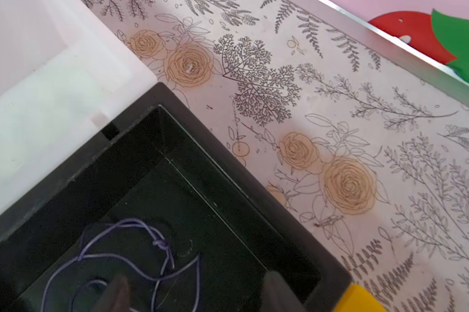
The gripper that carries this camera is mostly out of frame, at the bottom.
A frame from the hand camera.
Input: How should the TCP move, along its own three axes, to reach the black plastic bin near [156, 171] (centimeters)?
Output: Move the gripper 2.9 centimeters left, 3.9 centimeters down and 11.4 centimeters forward.
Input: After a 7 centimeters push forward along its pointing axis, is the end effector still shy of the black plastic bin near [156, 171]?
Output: Yes
